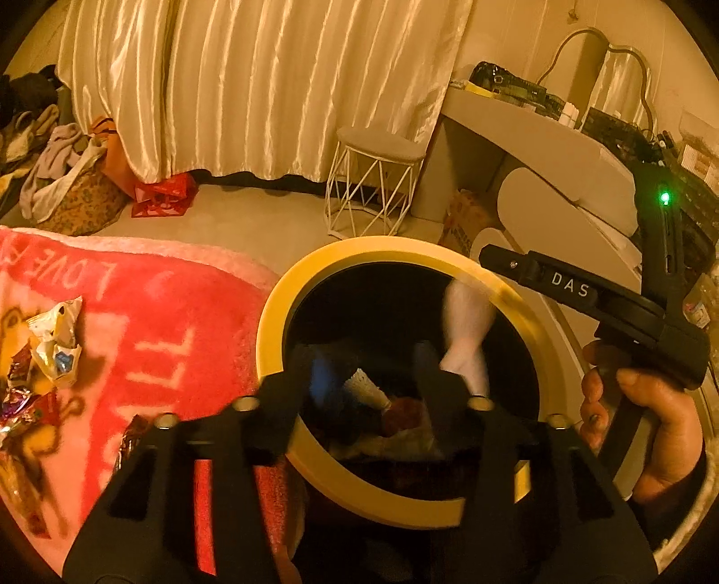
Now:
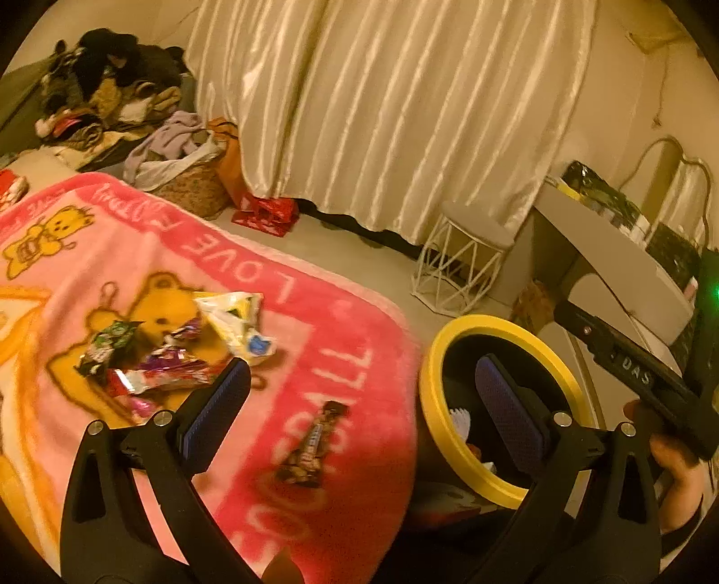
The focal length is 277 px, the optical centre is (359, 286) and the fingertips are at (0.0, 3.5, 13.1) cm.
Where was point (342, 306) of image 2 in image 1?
[162, 279]
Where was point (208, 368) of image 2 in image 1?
[34, 403]
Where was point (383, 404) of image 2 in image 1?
[209, 402]
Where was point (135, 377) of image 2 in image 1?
out of view
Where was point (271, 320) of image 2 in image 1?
[92, 324]
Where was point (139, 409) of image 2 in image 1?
out of view
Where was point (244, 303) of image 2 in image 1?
[56, 315]
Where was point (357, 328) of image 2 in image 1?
[177, 303]
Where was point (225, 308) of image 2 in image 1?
[47, 328]
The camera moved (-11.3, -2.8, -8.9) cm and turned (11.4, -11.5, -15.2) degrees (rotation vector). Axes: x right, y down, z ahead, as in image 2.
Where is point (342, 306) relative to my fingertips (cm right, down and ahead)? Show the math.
Same point in image 1: (162, 279)
Lens distortion: too large to triangulate
Depth by eye ≈ 32.6 cm
Right of the camera = (x − centre x) × depth ÷ focal length = (342 − 359) × 32.6 ÷ 277 = -2.0 cm
Down from the camera = (y − centre y) × depth ÷ focal length = (306 − 286) × 32.6 ÷ 277 = 2.4 cm
Offset = (right, down, depth) − fingertips = (-2.0, 2.4, 32.6) − (0.0, 3.5, 13.1) = (-2.0, -1.1, 19.5) cm
Between the fingers? no
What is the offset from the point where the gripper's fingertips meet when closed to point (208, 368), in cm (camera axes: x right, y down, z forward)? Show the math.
Same point in image 1: (34, 403)
Lens distortion: too large to triangulate
Depth by eye ≈ 19.8 cm
Right of the camera ≈ -12.5 cm
Down from the camera ≈ 6.9 cm
Offset = (right, down, depth) − fingertips = (-12.5, 6.9, 19.8) − (0.0, 3.5, 13.1) = (-12.5, 3.4, 6.7) cm
Between the fingers? no
